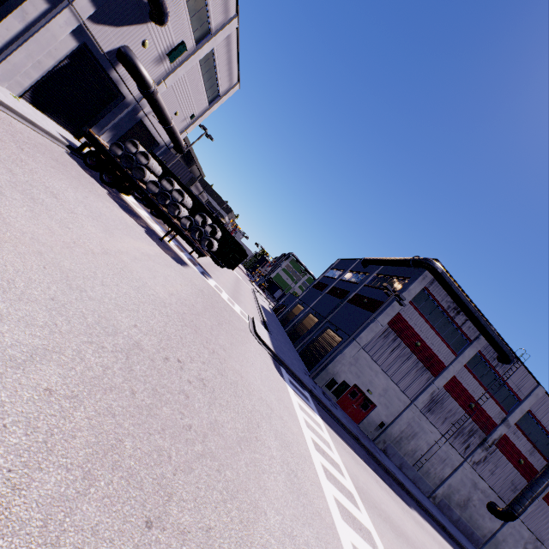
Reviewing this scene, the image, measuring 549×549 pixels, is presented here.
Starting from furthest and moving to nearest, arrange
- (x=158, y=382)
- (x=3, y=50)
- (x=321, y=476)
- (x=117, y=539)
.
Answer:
(x=3, y=50) → (x=321, y=476) → (x=158, y=382) → (x=117, y=539)

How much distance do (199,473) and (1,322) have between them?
3.72m

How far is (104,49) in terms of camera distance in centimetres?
1527

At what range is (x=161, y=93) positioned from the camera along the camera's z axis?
2114cm

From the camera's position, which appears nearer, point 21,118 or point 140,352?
point 140,352

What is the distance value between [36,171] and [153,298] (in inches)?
222

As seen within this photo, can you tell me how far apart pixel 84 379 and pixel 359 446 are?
1971cm

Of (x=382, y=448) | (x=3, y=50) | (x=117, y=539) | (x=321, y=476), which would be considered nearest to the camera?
(x=117, y=539)

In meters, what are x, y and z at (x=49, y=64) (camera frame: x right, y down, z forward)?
(-11.33, -10.55, 13.81)

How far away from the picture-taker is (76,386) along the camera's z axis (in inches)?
154

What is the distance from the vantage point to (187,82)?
2278cm

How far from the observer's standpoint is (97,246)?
8.34 m

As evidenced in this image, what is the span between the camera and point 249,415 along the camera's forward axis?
7.91 meters

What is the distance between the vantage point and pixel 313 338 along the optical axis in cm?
3020

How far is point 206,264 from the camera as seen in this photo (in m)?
26.4

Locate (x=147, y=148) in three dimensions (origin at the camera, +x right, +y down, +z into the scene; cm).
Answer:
(-1236, -1220, 2664)

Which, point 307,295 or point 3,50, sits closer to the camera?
point 3,50

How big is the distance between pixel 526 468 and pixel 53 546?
39051 mm

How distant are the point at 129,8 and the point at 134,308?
17151mm

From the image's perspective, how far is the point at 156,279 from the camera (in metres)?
10.6

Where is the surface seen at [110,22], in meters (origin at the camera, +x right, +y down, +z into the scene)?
(-8.61, -13.19, 14.38)

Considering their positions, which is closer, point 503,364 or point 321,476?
point 321,476

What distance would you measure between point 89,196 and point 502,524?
4314cm
